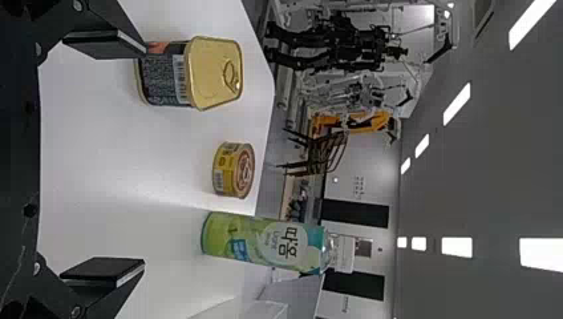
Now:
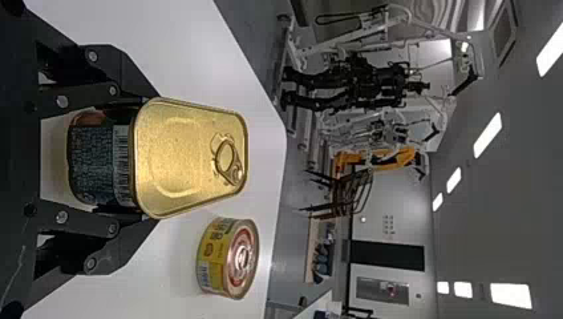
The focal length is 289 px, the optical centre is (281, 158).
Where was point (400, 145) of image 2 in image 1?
[375, 109]
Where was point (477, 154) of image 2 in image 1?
[445, 122]
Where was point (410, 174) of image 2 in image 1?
[383, 138]
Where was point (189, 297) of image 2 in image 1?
[207, 193]
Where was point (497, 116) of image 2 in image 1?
[467, 86]
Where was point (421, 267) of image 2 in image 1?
[385, 225]
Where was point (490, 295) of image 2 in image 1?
[440, 247]
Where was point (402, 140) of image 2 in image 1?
[378, 104]
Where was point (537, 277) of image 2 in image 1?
[479, 231]
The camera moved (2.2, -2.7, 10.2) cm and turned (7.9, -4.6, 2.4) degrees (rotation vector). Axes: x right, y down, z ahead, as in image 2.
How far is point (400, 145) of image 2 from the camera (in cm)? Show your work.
Match in image 1: (375, 109)
Lens distortion: small
Without the rotation = (375, 109) rotated by (-7.9, 4.6, -2.4) degrees = (398, 144)
Disparity in x = 398 − 400 = -2 px, too small to triangulate
Depth ≈ 363.2 cm
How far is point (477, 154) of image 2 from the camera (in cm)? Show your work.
Match in image 1: (445, 122)
Lens distortion: small
Without the rotation = (445, 122) rotated by (-7.9, 4.6, -2.4) degrees = (475, 154)
Disparity in x = 475 − 477 = -2 px, too small to triangulate
Depth ≈ 515.3 cm
